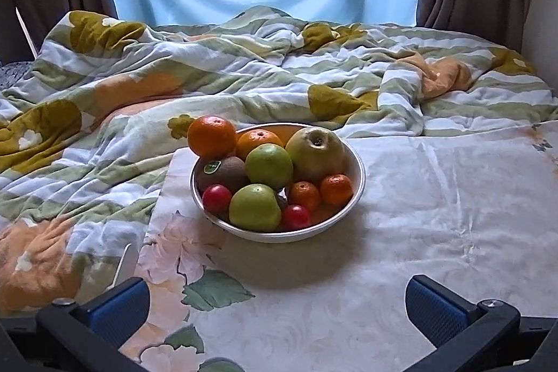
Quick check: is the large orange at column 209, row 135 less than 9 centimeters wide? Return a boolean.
true
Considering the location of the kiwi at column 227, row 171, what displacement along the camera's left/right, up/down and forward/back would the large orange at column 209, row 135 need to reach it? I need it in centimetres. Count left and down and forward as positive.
(-2.2, +4.1, -1.5)
